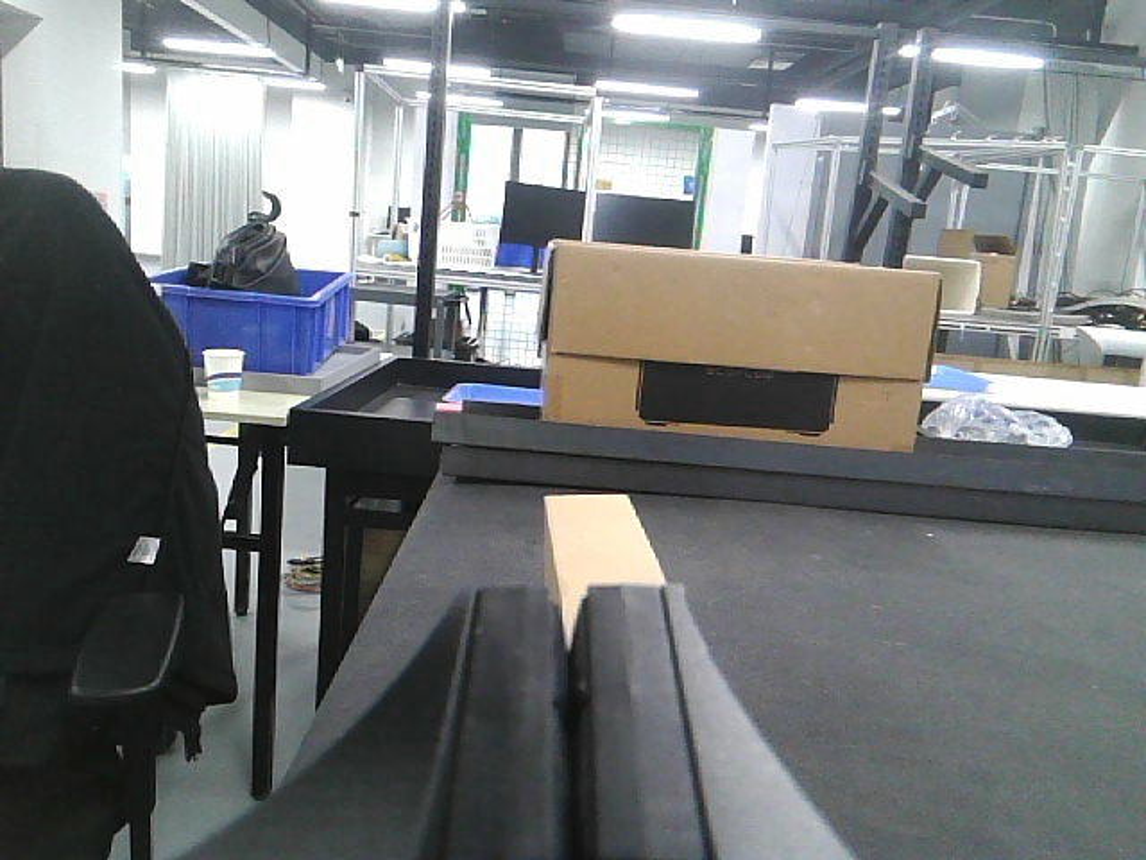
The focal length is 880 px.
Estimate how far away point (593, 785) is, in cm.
7.4
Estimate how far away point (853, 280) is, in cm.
106.1
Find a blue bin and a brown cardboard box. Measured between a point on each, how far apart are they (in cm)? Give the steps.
Blue bin: at (283, 332), depth ≈ 173.2 cm
Brown cardboard box: at (718, 344), depth ≈ 108.2 cm
Difference across the image ≈ 73.1 cm
Depth difference = 173.2 - 108.2 = 65.0 cm
Straight-line distance = √(difference across the image² + depth difference²) = √(73.1² + 65.0²) = 97.8 cm
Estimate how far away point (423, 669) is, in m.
0.091
